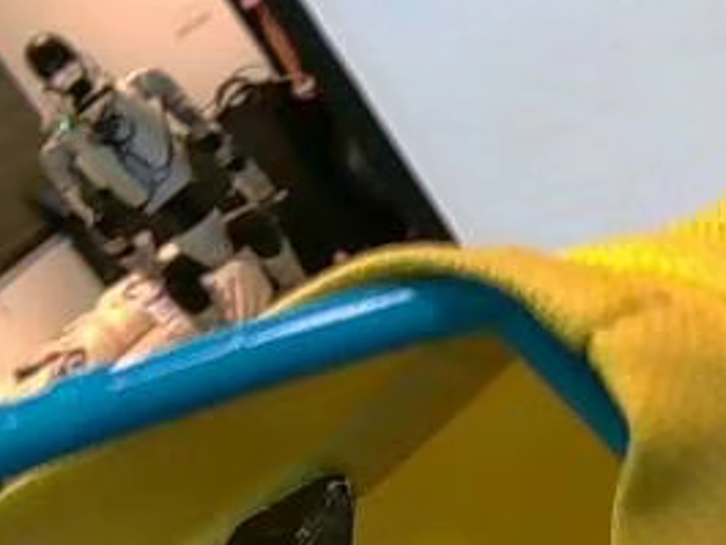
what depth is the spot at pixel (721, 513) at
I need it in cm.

Roughly 8.9 cm.

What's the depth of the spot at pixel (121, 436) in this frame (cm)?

Approximately 10.1 cm.

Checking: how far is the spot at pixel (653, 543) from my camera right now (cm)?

Its depth is about 8.9 cm.

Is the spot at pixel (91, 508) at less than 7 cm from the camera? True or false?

False

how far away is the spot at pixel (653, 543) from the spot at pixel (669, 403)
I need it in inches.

Looks like 0.5 in.

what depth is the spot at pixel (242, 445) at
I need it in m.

It's roughly 0.108 m from the lens.

